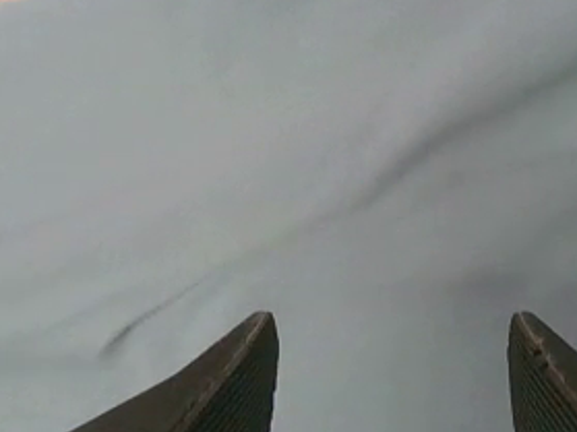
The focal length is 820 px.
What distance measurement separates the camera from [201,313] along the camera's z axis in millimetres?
273

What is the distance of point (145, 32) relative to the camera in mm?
280

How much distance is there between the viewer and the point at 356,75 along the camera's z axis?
9.60 inches

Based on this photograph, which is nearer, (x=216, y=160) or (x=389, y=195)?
(x=389, y=195)

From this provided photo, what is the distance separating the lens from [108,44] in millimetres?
287

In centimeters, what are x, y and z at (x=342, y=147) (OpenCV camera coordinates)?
(1.7, -2.1, 24.7)

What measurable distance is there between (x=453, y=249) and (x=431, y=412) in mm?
49

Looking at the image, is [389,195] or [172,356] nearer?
[389,195]

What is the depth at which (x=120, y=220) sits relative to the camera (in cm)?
28.7

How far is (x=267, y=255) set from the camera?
260mm

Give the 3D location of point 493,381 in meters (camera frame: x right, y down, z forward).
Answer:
(0.059, 0.047, 0.226)

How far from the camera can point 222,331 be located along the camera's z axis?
269 mm

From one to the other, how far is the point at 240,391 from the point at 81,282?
190mm

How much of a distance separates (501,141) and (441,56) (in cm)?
3.0

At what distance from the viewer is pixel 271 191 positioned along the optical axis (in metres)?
0.259

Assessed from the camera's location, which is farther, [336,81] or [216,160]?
[216,160]

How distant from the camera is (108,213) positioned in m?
0.289

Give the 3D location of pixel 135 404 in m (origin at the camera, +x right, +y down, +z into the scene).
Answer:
(-0.019, 0.023, 0.104)

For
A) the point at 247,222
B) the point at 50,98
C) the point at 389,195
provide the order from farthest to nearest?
the point at 50,98, the point at 247,222, the point at 389,195

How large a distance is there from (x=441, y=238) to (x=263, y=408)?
0.369 feet

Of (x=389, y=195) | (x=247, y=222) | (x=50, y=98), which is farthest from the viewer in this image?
(x=50, y=98)

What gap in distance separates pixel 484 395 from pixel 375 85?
96mm

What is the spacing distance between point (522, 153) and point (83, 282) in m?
0.160
